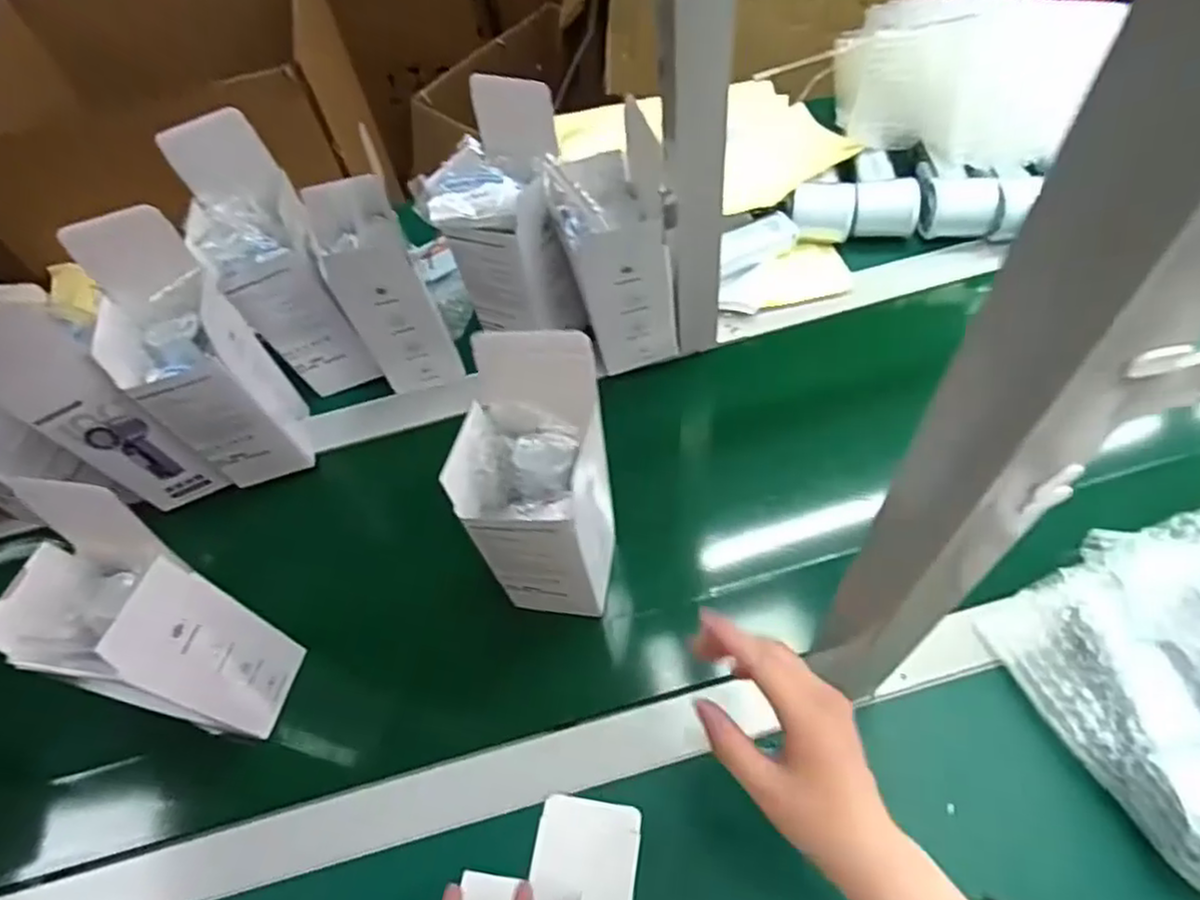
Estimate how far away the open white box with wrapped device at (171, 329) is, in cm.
56.5
